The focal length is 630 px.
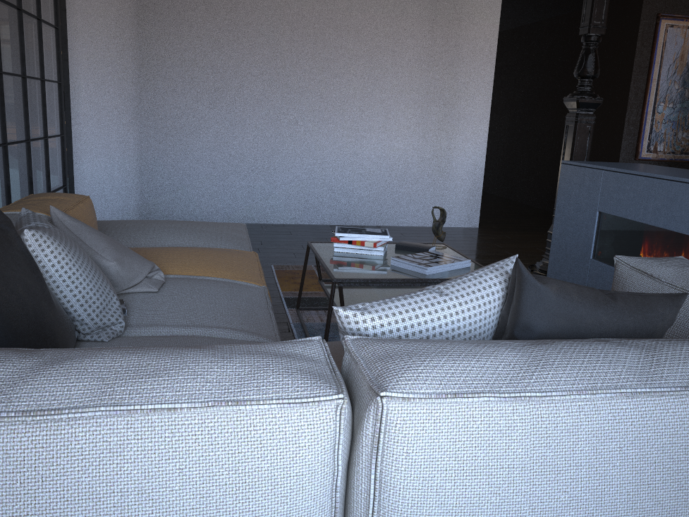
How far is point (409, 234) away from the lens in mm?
5921

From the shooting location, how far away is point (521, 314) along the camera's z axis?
1.32m

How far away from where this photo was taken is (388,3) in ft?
19.2

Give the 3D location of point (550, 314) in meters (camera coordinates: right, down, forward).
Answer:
(0.43, 0.12, 1.31)

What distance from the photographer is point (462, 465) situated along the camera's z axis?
986 mm

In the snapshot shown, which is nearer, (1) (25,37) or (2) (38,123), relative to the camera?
(1) (25,37)

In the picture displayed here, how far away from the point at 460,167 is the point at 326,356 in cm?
548

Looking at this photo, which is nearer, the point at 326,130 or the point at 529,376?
the point at 529,376

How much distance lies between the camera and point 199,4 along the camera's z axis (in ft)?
18.1

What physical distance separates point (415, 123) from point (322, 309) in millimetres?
3284

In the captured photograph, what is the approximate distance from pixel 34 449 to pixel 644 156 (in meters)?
6.94

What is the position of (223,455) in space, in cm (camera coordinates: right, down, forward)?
(-18, 29, 91)

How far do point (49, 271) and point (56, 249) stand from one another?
0.06 metres

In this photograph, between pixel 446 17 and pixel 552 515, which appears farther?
pixel 446 17

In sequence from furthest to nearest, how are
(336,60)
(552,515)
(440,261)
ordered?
1. (336,60)
2. (440,261)
3. (552,515)

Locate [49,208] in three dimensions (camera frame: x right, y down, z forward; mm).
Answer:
(-1183, -201, 2500)

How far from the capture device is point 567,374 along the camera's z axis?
1.07 meters

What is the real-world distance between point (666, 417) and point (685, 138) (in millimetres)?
6603

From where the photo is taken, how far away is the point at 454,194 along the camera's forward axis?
252 inches

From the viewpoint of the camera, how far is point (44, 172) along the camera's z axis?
414 centimetres

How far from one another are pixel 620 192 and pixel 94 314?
3.00 meters

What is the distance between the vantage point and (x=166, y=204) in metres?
5.87

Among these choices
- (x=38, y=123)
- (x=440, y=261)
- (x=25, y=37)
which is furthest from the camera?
(x=38, y=123)
